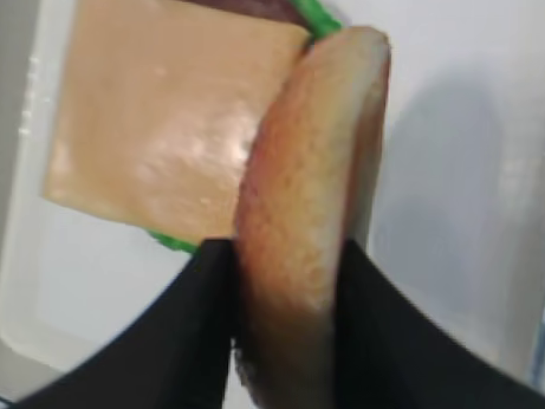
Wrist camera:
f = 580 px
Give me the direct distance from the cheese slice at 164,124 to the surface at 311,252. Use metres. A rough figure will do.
Around 0.12 m.
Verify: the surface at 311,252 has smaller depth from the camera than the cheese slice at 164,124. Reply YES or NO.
YES
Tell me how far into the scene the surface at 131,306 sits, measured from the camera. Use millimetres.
The surface at 131,306 sits about 283 mm away.
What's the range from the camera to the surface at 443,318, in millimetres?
Its depth is about 240 mm.
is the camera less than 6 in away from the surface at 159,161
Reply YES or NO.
NO
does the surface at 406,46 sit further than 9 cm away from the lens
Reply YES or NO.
YES
